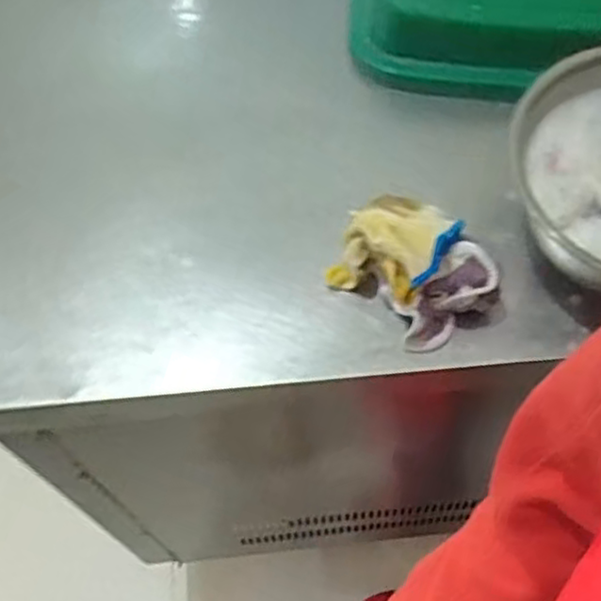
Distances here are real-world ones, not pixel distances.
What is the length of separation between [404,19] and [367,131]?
0.11 meters

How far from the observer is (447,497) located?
99.2cm

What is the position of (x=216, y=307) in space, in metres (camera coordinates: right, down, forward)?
(-0.073, 0.010, 0.680)

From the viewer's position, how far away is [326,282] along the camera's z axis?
687 millimetres

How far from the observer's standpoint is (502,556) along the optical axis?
0.37 metres

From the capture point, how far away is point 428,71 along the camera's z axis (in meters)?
0.79

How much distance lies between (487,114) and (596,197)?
0.21 m

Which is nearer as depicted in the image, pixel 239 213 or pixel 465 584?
pixel 465 584

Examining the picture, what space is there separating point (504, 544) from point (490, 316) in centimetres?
30.6

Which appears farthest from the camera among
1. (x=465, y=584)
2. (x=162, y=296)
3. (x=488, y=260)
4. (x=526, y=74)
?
(x=526, y=74)

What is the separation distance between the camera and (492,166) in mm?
746

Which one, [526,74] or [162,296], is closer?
[162,296]

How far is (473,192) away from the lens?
2.438ft

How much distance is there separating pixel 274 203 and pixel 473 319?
229mm

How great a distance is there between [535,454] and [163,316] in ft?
1.35

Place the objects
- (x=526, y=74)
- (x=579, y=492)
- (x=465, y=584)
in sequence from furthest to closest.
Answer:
(x=526, y=74), (x=465, y=584), (x=579, y=492)

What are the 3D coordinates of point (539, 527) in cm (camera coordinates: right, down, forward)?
(12.9, 12.1, 35.9)

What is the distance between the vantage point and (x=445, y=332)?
0.63 meters

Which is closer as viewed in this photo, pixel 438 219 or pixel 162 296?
pixel 438 219

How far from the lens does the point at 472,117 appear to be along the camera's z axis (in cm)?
80.7

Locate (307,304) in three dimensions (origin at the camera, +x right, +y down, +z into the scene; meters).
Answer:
(0.009, 0.006, 0.672)

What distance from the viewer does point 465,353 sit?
2.062 feet

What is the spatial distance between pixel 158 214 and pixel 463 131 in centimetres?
33.8
